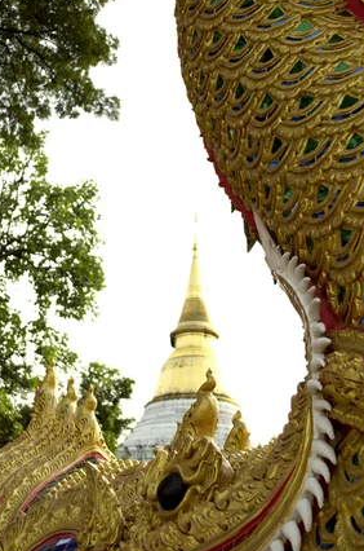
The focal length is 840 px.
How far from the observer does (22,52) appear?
5531 mm

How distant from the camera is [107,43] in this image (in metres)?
5.63

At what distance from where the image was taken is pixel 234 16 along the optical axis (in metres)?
1.80

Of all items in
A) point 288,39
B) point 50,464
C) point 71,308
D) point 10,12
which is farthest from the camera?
point 71,308

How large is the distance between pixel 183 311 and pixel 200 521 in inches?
554

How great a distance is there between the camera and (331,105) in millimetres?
1569

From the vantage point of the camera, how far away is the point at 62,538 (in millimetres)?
2160

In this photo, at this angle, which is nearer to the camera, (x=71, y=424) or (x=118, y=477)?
(x=118, y=477)

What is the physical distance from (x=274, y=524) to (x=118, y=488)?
64cm

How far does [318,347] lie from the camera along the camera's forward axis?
4.80 feet

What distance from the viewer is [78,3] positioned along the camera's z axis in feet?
17.8

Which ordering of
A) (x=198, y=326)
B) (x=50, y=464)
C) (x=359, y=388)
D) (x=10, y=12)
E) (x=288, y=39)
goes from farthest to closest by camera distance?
(x=198, y=326) > (x=10, y=12) > (x=50, y=464) > (x=288, y=39) > (x=359, y=388)

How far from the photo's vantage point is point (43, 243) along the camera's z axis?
34.6 ft

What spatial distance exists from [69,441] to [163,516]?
1.20m

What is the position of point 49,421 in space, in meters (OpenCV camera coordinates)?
(-0.47, 0.52, 2.99)

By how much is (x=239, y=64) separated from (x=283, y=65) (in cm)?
12

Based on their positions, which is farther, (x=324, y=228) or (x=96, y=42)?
(x=96, y=42)

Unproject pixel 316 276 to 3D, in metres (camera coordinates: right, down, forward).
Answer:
(0.25, 0.00, 1.53)

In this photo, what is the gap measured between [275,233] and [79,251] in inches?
352

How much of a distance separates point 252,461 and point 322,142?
2.12 ft

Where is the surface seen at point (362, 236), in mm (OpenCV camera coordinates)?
(306, -67, 1431)

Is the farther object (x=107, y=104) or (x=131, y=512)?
(x=107, y=104)

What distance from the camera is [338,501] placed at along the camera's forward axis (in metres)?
1.38
